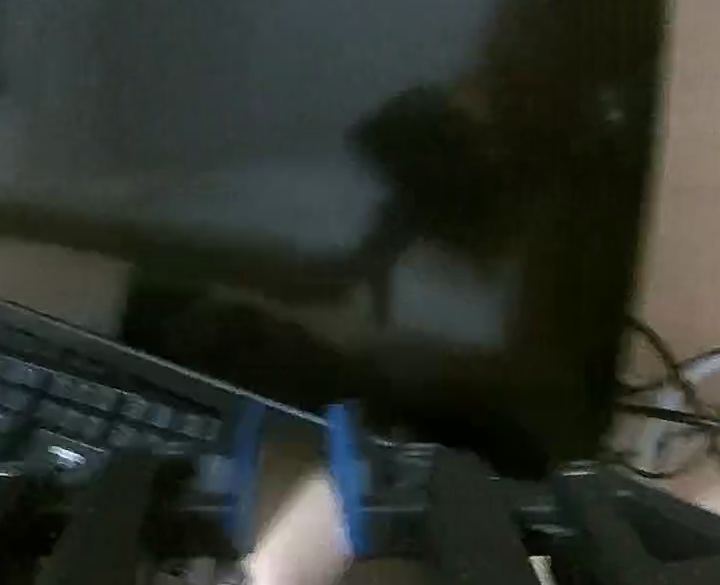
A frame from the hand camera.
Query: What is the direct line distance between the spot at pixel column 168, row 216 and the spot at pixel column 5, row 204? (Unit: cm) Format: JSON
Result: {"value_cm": 12.1}
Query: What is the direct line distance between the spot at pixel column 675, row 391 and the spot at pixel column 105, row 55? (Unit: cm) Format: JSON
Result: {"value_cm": 34.3}
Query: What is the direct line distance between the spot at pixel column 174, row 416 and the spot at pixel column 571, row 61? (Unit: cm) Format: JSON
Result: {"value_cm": 29.2}
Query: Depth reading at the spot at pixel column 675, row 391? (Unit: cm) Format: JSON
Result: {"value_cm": 39.4}
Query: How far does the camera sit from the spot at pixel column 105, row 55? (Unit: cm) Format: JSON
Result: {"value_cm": 28.3}
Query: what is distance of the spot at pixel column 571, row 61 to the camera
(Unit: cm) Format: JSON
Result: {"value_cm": 19.8}
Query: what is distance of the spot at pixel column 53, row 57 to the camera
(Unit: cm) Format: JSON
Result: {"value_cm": 29.8}
